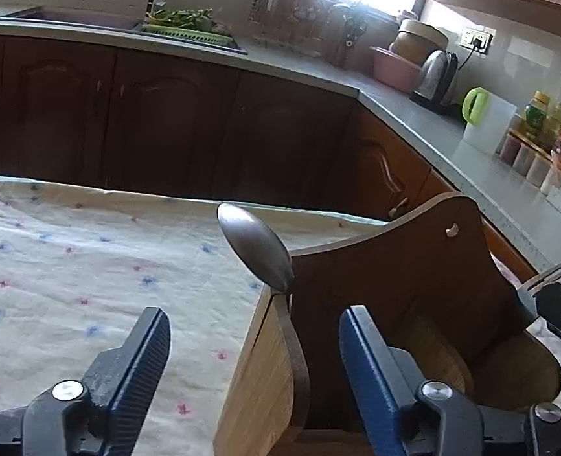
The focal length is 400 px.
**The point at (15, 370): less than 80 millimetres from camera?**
no

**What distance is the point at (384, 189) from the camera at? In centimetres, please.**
97.1 centimetres

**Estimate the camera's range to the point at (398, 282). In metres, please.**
0.168 metres

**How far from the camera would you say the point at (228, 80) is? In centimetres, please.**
106.0 centimetres

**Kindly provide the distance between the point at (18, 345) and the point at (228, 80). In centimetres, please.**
97.6 centimetres

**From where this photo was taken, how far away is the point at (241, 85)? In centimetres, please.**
107.4 centimetres

